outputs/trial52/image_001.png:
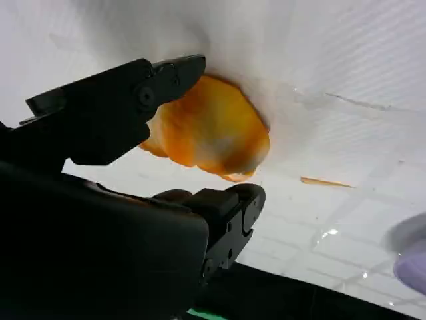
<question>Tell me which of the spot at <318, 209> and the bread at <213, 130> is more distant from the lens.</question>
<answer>The spot at <318, 209></answer>
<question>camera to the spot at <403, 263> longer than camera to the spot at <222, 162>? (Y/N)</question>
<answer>Y</answer>
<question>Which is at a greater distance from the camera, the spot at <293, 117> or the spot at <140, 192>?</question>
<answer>The spot at <140, 192></answer>
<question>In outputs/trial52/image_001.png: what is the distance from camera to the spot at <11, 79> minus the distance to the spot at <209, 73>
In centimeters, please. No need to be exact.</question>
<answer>8cm</answer>
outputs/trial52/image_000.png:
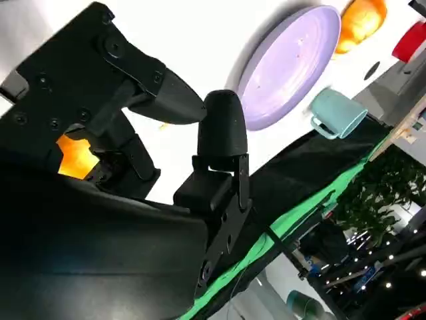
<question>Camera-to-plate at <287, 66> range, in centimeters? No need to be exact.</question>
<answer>39cm</answer>
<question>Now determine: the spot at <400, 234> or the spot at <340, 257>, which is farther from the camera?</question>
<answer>The spot at <400, 234></answer>
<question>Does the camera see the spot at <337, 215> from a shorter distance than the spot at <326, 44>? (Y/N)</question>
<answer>N</answer>
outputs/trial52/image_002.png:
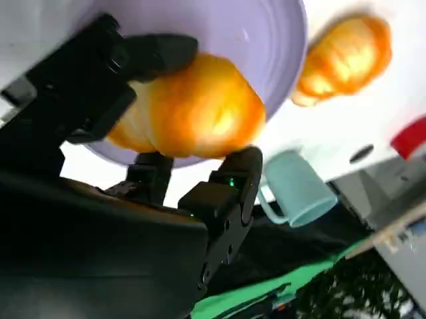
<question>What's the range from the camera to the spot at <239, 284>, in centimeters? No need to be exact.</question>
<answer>75cm</answer>
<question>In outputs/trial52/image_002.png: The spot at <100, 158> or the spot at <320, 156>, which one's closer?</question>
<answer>The spot at <100, 158></answer>
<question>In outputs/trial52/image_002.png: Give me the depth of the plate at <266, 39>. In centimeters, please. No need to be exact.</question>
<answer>21cm</answer>
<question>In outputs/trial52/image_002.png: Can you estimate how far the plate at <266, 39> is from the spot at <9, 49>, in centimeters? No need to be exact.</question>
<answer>18cm</answer>
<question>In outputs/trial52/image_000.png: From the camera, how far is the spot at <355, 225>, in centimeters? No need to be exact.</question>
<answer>400cm</answer>
